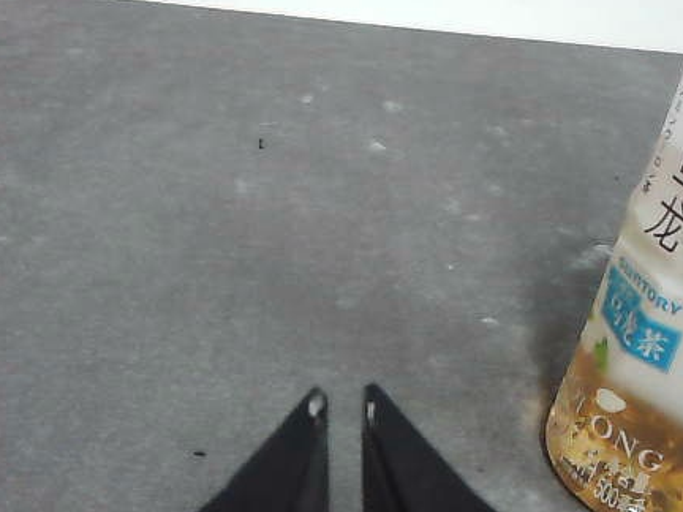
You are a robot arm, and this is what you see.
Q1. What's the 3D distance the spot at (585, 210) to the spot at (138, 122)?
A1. 287 mm.

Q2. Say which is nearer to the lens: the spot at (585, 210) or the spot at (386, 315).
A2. The spot at (386, 315).

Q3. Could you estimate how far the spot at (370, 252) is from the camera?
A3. 373 mm.

